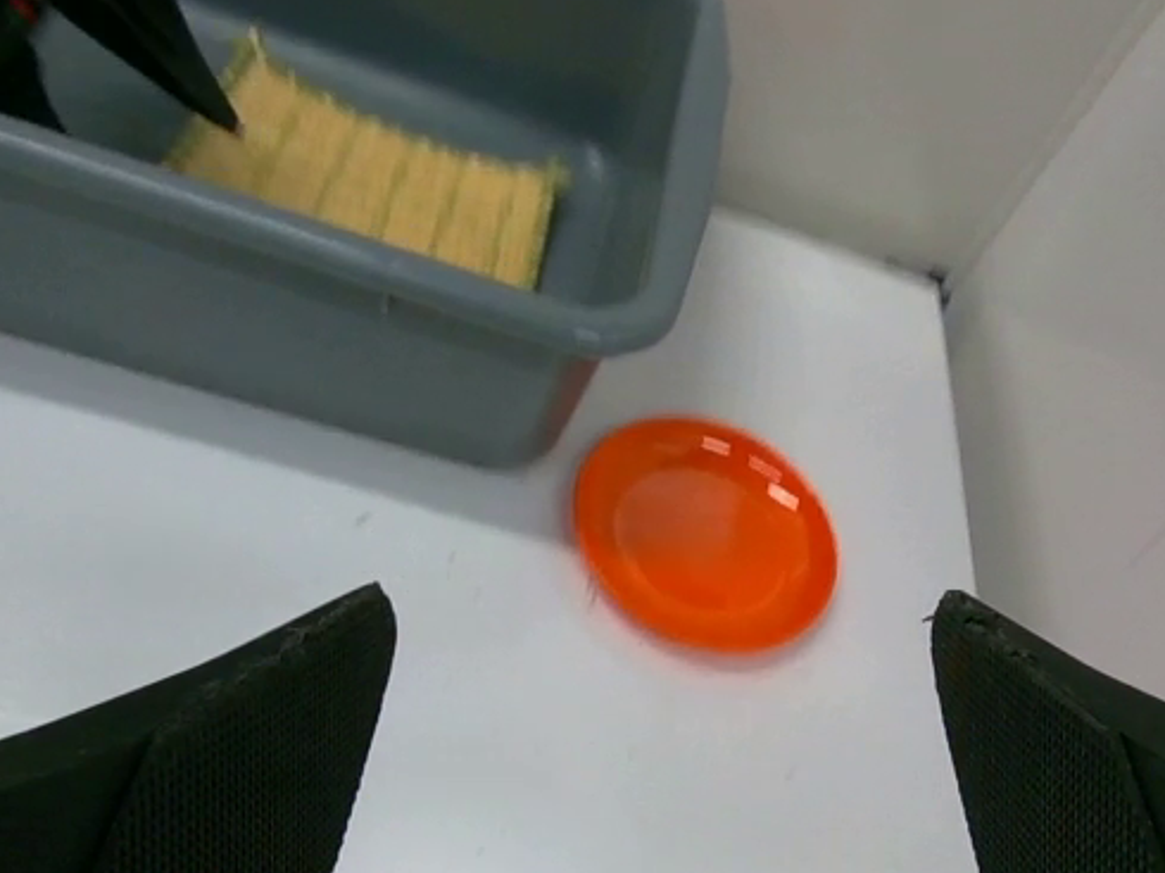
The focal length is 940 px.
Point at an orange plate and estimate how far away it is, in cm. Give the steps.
Pixel: (704, 531)
Endpoints: (608, 438), (801, 632)
Size in the image = √((801 - 608)² + (632 - 438)²) = 274 px
True size ≈ 14.8 cm
Distance = focal length · true size / size in the image = 940 · 14.8 / 274 = 50.8 cm
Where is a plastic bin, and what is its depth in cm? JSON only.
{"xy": [514, 41], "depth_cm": 62.4}
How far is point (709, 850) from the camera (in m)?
0.413
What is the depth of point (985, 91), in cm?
64.6
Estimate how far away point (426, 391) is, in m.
0.431
